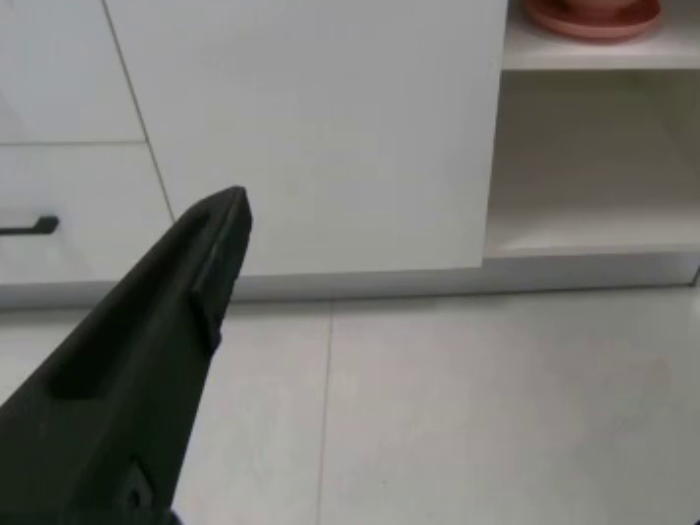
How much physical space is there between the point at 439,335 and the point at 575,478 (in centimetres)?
26.1

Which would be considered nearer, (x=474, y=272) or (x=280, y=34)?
(x=280, y=34)

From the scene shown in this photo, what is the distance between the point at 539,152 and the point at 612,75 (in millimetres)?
257

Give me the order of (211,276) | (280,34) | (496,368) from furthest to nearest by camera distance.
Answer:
(496,368) > (280,34) > (211,276)

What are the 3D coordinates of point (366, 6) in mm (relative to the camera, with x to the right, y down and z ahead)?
(18, -245, 624)

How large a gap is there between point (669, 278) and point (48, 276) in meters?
0.855

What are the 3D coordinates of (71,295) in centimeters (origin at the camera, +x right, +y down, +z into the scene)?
(-37.6, 4.6, 97.2)

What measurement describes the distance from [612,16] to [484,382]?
0.481 meters

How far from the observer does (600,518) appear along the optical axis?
70.9 centimetres

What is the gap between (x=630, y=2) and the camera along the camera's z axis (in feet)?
2.311

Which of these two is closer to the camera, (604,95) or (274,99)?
(274,99)

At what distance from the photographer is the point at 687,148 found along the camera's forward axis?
0.932 m

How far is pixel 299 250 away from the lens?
0.833 metres

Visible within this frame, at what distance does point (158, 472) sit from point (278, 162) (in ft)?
2.192

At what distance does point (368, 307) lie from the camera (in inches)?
37.11

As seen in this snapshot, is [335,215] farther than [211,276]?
Yes

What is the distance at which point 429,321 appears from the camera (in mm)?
917

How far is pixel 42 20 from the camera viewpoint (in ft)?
2.183

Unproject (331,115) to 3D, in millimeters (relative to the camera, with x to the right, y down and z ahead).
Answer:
(-17, -157, 703)

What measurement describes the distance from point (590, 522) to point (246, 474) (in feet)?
1.314

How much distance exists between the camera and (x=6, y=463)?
78 mm

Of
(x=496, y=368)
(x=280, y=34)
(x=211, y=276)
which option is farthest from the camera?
(x=496, y=368)

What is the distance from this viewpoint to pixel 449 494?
2.454 feet
